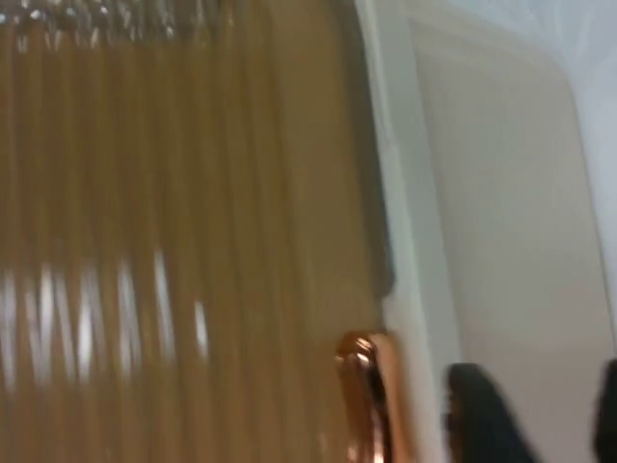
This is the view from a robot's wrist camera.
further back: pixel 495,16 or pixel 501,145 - pixel 495,16
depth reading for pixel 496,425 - 9.1 centimetres
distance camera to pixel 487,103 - 22.9 centimetres
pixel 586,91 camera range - 24.5 centimetres
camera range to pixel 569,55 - 25.1 centimetres
